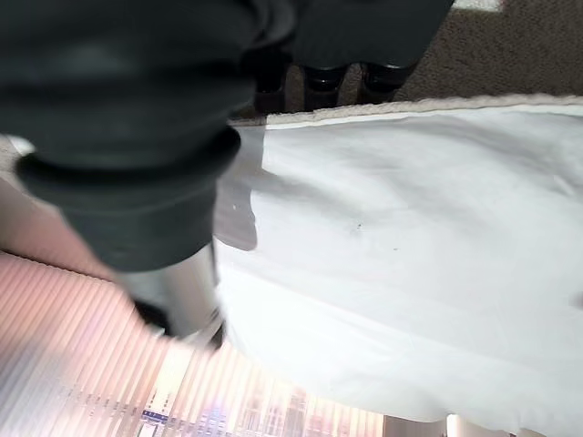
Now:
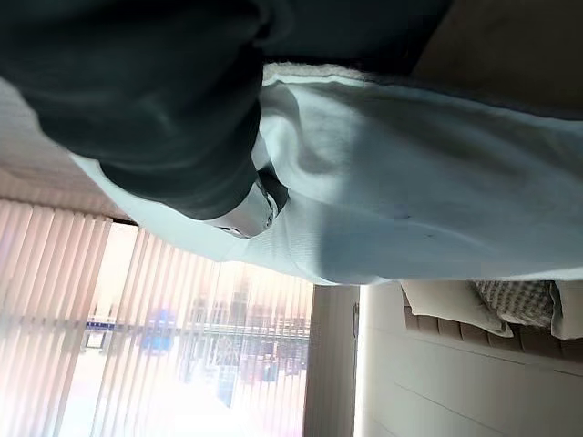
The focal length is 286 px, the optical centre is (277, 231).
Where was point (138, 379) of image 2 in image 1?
out of view
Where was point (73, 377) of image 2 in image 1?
out of view
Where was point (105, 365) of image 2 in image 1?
out of view
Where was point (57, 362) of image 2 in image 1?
out of view
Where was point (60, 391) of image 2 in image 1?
out of view
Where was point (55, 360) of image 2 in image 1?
out of view
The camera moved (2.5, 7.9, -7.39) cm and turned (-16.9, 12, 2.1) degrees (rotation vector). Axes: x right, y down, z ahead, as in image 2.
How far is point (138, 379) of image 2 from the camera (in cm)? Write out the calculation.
Match in image 1: out of view, so can't triangulate
Estimated depth ≈ 165.9 cm
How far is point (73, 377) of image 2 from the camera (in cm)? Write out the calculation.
Match in image 1: out of view, so can't triangulate
Estimated depth ≈ 158.6 cm
